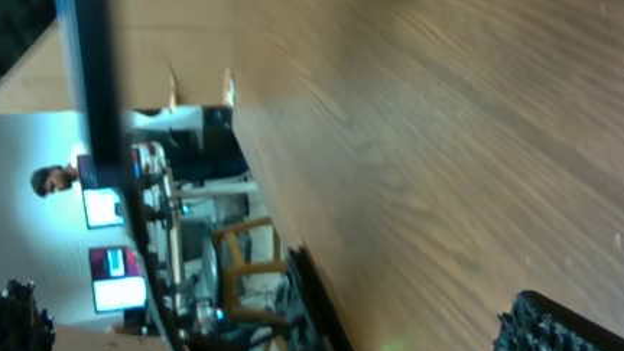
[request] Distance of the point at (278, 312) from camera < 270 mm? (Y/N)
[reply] N
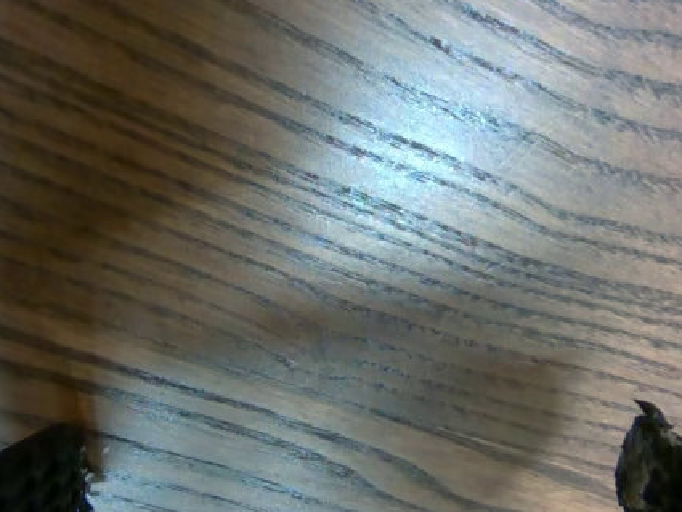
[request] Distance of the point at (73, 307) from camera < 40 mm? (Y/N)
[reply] N
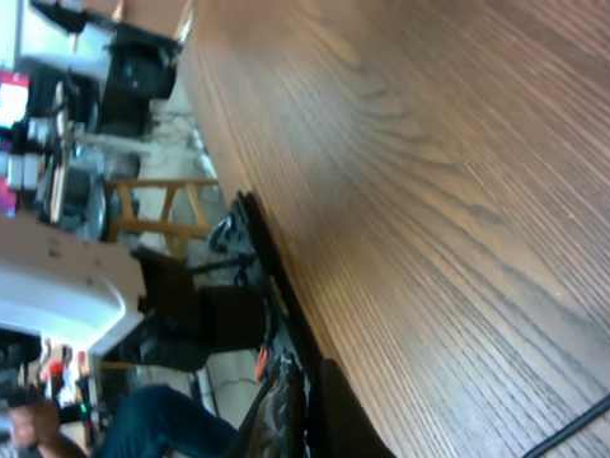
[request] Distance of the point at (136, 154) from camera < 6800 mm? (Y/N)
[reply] Y
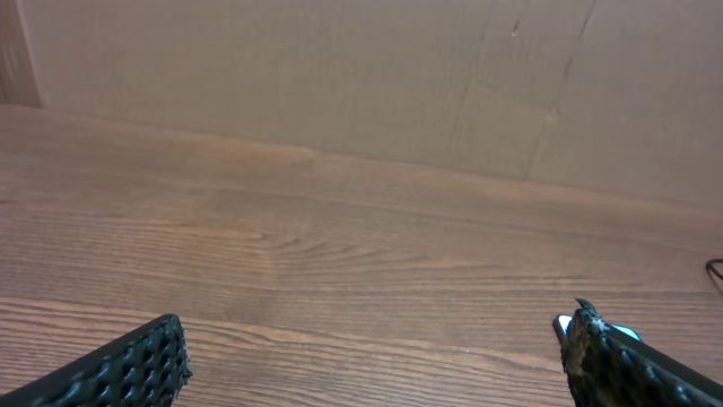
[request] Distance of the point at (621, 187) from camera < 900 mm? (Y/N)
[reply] Y
